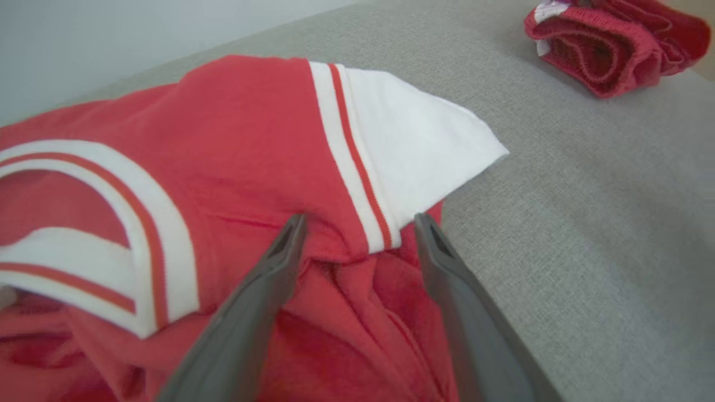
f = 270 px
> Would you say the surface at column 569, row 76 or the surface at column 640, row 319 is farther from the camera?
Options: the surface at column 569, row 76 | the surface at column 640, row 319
the surface at column 569, row 76
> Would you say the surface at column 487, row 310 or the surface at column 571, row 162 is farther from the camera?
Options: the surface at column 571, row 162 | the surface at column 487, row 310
the surface at column 571, row 162
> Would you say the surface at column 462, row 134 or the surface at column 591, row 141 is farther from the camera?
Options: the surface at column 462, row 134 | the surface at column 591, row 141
the surface at column 591, row 141
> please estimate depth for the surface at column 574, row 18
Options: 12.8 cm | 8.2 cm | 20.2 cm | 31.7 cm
20.2 cm
